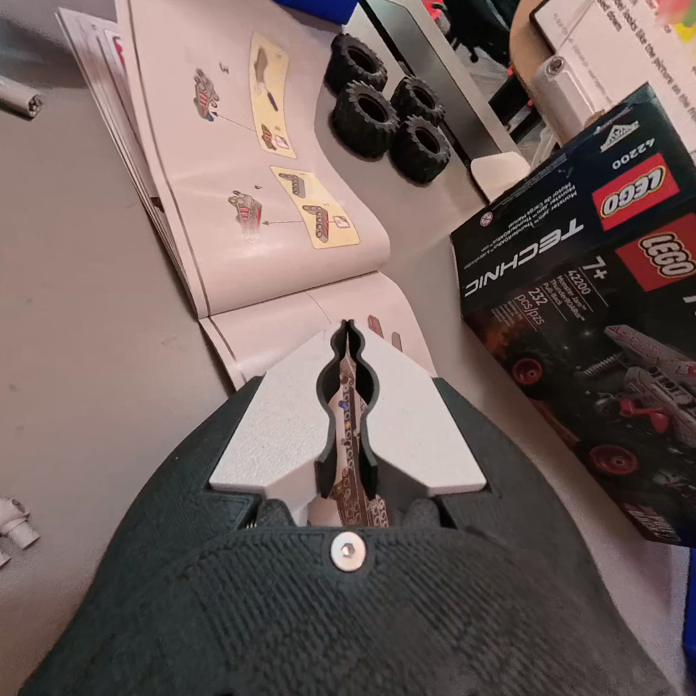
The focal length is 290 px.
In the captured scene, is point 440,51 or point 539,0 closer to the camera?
point 539,0

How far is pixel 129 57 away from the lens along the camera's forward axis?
15.4 cm

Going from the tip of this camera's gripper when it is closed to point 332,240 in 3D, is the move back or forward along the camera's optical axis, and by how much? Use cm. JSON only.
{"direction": "forward", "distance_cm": 2.2}

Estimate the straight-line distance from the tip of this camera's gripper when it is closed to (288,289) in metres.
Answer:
0.039

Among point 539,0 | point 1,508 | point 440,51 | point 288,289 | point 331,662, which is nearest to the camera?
point 331,662

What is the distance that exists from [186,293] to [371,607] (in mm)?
150

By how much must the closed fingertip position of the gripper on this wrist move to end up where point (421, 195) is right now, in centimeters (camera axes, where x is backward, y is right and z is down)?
(-12.3, 6.9, -12.9)

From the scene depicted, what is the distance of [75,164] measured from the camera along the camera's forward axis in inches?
5.61

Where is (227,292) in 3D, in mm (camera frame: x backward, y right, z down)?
(-144, -59, -27)

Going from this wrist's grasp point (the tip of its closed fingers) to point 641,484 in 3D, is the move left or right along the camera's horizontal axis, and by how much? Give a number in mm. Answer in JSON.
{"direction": "right", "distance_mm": 230}

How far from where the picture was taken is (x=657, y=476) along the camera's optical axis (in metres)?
0.218

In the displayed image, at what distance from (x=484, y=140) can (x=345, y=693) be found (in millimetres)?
505

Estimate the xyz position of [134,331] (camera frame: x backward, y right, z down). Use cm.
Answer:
(-13.2, -9.6, -0.7)

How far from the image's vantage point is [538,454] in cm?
23.2

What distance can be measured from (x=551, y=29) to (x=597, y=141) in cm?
13.7

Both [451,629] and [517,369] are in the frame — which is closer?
[451,629]

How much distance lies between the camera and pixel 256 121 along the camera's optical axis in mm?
202

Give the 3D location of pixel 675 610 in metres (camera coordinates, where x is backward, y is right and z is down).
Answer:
(-0.247, 0.277, 0.222)

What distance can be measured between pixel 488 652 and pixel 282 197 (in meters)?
0.197

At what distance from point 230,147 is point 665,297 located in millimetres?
263

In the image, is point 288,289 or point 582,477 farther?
point 582,477

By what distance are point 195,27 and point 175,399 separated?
0.236m

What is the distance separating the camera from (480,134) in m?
0.385

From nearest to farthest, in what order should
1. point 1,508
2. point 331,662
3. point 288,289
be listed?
point 331,662
point 1,508
point 288,289

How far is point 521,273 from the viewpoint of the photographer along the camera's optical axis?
203 mm

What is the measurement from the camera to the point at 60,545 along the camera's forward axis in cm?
10.1

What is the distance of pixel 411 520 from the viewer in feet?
0.187
